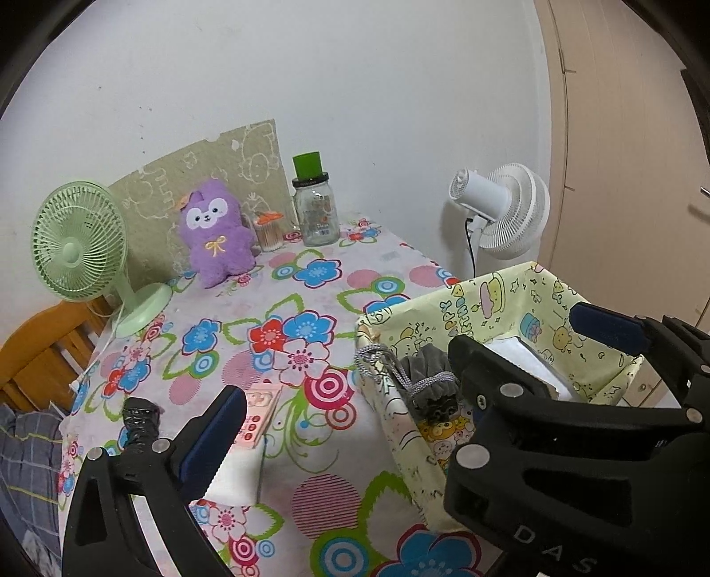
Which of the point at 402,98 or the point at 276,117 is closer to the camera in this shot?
the point at 276,117

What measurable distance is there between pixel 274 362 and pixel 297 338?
0.044m

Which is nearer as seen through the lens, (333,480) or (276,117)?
(333,480)

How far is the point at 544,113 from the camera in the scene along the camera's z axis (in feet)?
2.228

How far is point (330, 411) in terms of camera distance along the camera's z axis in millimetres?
249

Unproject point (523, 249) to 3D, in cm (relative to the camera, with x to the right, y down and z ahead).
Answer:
(42.6, -15.7, 59.9)

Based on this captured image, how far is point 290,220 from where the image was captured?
618 mm

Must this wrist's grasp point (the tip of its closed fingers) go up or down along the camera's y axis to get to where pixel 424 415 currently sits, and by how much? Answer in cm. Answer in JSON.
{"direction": "down", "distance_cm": 4.6}

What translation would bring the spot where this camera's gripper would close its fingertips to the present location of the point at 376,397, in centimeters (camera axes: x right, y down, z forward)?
(1.3, 2.4, 4.8)

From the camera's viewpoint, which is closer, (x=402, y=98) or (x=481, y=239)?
(x=402, y=98)

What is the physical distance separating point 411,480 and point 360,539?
77mm

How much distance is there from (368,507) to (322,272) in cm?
35.9

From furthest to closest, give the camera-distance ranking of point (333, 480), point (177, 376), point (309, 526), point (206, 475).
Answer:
1. point (177, 376)
2. point (333, 480)
3. point (309, 526)
4. point (206, 475)

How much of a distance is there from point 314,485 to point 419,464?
12.5cm

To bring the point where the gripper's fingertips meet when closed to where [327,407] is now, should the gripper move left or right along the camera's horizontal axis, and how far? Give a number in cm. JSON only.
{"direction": "left", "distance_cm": 2.9}

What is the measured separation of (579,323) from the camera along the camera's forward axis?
0.121 metres

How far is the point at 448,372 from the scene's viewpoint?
0.196 metres

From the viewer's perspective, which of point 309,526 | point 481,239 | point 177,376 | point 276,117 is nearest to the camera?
point 309,526

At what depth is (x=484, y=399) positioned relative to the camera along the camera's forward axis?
71 mm

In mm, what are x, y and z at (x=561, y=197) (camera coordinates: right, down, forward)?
(835, -464, 817)

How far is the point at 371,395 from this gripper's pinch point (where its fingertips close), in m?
0.081

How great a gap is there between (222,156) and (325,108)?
0.844 feet

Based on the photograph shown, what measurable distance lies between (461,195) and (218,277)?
584mm

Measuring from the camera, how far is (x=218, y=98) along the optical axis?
1.273 ft

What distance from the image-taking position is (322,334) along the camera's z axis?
0.334 metres

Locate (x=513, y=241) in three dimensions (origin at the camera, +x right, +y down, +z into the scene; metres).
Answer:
(0.391, -0.173, 0.590)

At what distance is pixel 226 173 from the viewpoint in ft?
1.625
